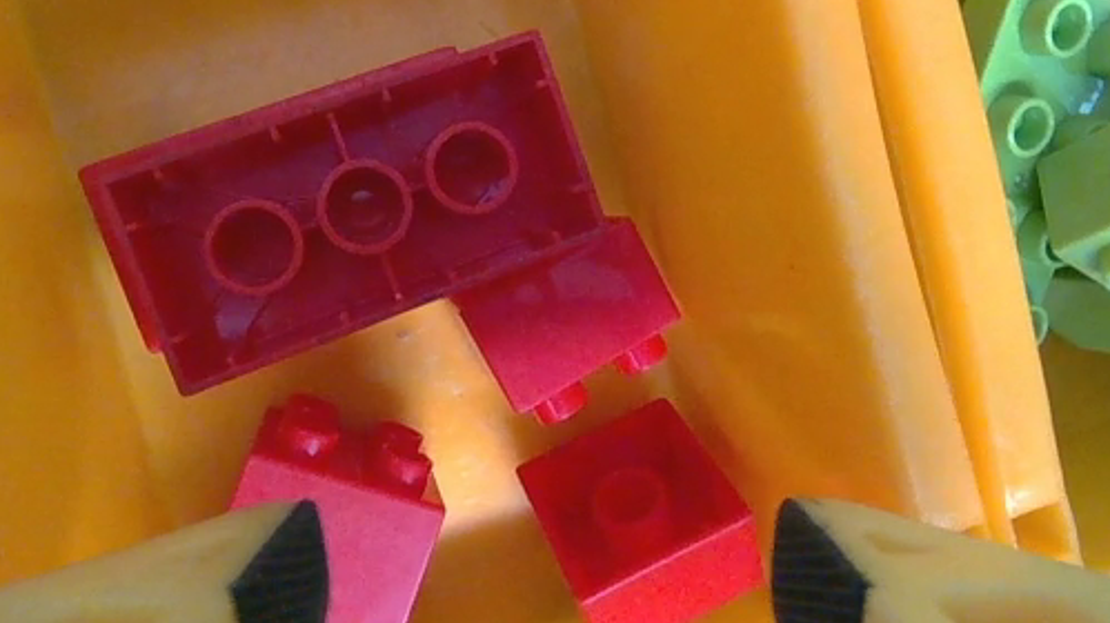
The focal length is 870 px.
width of the red lego @ column 646, row 523:
31 millimeters
